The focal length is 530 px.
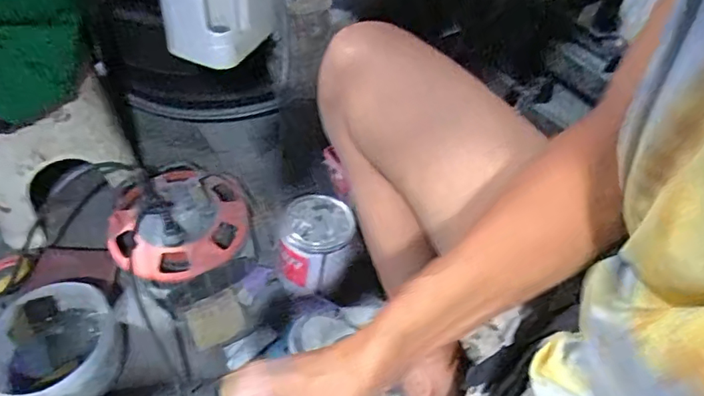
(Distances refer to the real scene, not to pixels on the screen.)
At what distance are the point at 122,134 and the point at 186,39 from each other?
10.63 inches

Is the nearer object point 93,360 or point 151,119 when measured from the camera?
point 93,360

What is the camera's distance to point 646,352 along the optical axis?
0.871 ft

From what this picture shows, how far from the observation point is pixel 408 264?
22.57 inches

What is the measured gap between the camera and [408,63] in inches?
20.14

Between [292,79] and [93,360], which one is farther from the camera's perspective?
[292,79]

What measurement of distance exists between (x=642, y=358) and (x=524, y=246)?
123 mm

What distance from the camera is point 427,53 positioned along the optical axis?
512 millimetres

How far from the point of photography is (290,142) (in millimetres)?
776

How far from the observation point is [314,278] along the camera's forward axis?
0.734 metres

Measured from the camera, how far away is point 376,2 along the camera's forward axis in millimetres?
1130

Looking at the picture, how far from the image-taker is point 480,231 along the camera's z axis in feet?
1.263

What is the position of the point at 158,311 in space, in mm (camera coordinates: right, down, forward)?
(-279, 163, 734)

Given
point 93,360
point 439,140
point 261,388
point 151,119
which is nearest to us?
point 261,388

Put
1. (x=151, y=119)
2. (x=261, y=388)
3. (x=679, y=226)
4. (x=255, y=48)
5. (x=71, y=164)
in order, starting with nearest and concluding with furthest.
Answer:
(x=679, y=226)
(x=261, y=388)
(x=255, y=48)
(x=71, y=164)
(x=151, y=119)

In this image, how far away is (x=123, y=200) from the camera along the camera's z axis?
0.766 metres

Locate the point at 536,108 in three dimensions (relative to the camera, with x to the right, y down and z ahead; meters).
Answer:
(0.236, -0.113, 0.721)

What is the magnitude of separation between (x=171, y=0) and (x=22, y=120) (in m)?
0.265

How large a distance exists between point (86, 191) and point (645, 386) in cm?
78.9

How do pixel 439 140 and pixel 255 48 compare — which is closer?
pixel 439 140

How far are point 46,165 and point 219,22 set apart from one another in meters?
0.330

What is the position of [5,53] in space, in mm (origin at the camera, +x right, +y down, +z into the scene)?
(-402, -166, 604)

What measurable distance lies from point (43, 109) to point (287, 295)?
1.347ft
